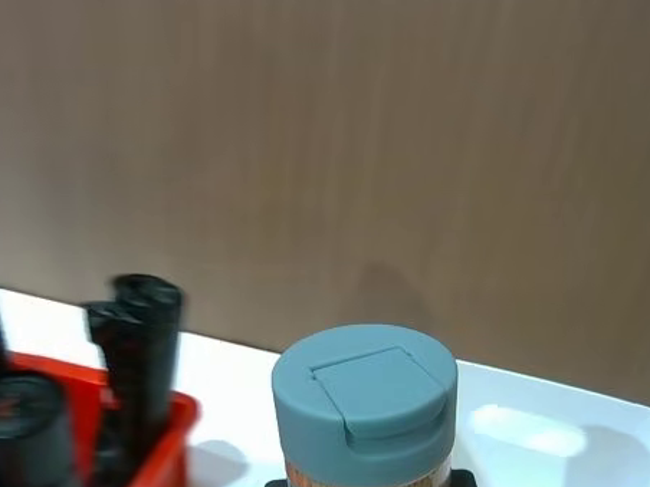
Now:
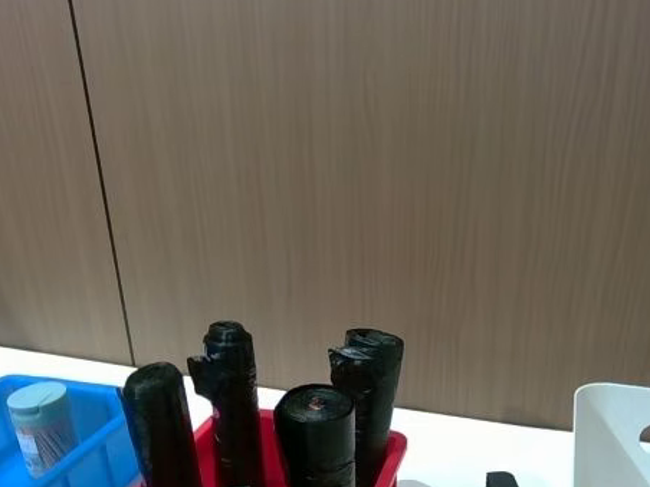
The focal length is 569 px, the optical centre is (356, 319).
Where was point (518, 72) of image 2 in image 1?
out of view
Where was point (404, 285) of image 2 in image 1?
[237, 202]
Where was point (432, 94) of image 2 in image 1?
out of view
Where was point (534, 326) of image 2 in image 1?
[384, 268]
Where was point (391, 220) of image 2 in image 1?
[221, 119]
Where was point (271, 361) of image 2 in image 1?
[80, 275]
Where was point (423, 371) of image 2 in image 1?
[258, 304]
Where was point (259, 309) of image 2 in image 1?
[61, 211]
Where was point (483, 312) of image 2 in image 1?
[328, 245]
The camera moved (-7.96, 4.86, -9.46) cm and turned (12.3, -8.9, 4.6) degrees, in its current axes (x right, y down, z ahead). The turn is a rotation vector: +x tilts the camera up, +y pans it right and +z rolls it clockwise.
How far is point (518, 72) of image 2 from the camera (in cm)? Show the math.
Same point in image 1: out of view, so can't triangulate
Estimated depth ≈ 49.8 cm
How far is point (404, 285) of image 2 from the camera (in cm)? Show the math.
Same point in image 1: (237, 202)
Lens distortion: small
With the camera's turn undone = (237, 202) rotated by (-12.3, 8.9, -4.6) degrees = (325, 333)
Parallax in x = 325 - 404 = -79 px
Pixels from centre = 325 - 356 = -31 px
Depth = (focal length * move right - pixels from centre * move ahead) / parallax = (569 * (-7.96) - (-31) * (-9.46)) / (-79) = (-4529.24 - 293.26) / (-79) = -4822.5 / (-79) = 61.0 cm
